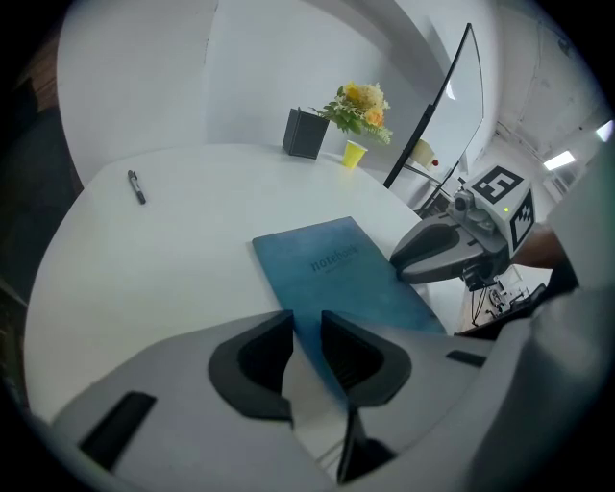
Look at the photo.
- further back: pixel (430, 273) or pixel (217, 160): pixel (217, 160)
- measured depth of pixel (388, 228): 25.6 centimetres
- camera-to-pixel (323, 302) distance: 13.1 centimetres
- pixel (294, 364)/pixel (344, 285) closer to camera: pixel (294, 364)
